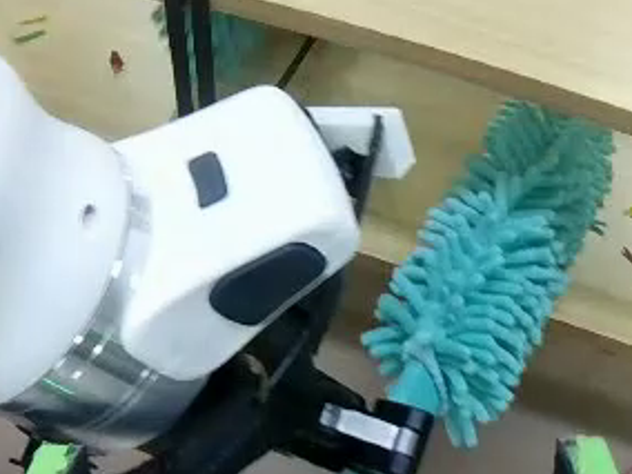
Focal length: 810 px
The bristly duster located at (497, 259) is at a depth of 43.2 centimeters.
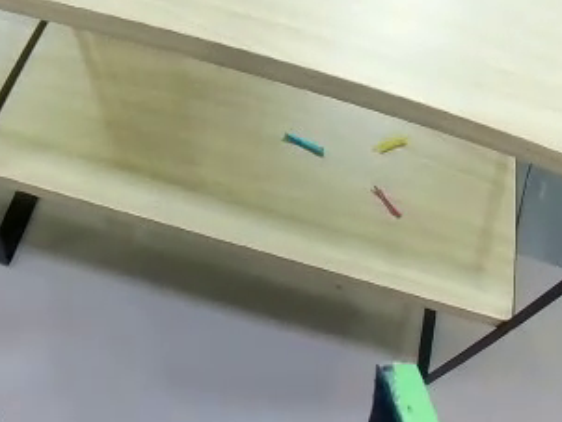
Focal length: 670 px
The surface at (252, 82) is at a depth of 51.0 centimeters.
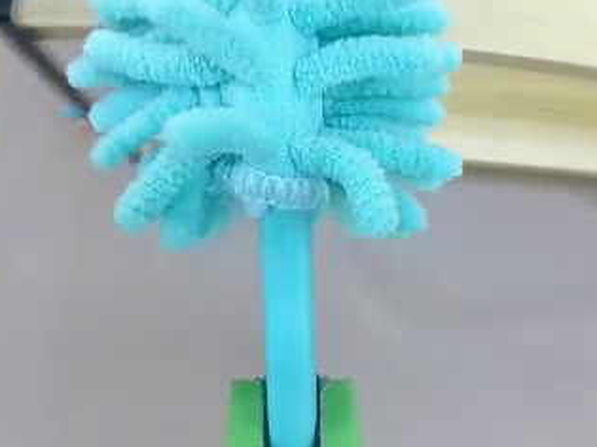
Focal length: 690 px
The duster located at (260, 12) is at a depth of 10.8 centimeters.
